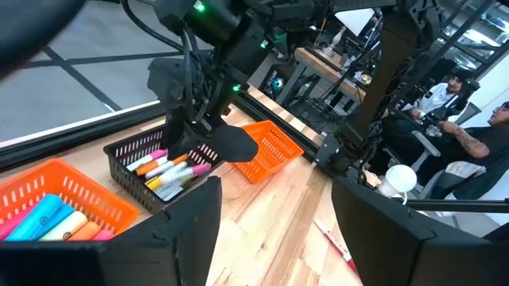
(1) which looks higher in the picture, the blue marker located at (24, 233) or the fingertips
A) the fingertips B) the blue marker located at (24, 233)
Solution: A
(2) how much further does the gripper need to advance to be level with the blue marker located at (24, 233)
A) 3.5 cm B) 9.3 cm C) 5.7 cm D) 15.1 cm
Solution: B
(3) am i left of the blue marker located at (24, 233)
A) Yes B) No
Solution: B
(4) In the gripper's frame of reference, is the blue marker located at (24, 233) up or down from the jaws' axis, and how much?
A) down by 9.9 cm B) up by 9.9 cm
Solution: A
